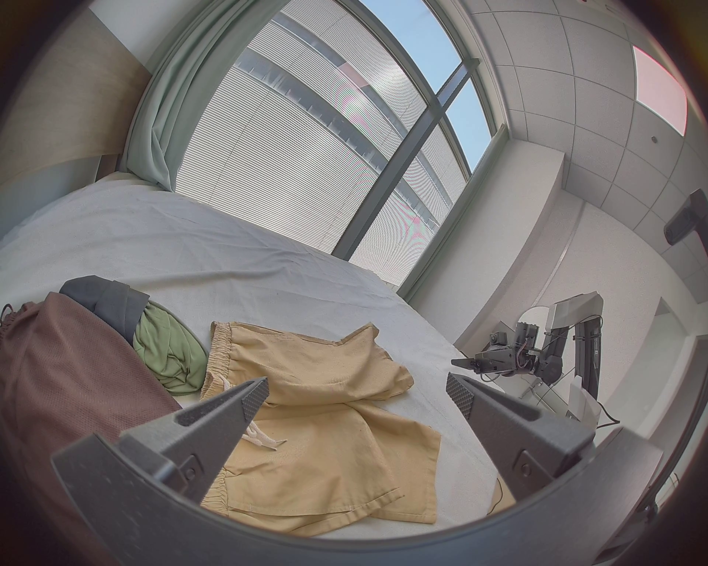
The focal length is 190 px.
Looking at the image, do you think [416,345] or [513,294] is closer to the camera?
[416,345]

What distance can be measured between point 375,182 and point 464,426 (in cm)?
163.2

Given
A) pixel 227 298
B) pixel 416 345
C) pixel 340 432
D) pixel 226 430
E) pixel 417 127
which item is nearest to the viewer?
pixel 226 430

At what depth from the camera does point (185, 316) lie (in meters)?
0.268

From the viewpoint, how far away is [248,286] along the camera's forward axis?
0.471 m

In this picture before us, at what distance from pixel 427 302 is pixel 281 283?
6.399 ft

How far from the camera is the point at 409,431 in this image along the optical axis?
1.048 ft

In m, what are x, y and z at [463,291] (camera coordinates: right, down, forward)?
(1.232, 0.089, 1.969)

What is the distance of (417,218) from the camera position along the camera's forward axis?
1.870m

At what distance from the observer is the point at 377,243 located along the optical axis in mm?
1759

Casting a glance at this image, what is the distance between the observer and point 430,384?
54.6 centimetres

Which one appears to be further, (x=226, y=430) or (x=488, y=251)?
(x=488, y=251)

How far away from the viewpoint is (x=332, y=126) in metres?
1.038

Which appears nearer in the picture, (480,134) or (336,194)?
(336,194)

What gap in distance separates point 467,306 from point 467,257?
55.7 centimetres

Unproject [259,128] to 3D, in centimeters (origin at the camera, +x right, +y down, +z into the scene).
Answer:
(-52.7, -86.7, 81.7)

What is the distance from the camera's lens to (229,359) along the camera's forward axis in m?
0.229

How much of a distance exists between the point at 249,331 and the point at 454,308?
2147 millimetres

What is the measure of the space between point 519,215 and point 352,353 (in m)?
2.395

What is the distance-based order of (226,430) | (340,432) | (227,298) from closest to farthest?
(226,430), (340,432), (227,298)

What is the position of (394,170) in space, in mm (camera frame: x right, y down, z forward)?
(333, -920, 1395)

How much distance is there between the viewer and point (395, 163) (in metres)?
1.390

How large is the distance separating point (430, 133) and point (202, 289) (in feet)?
6.279
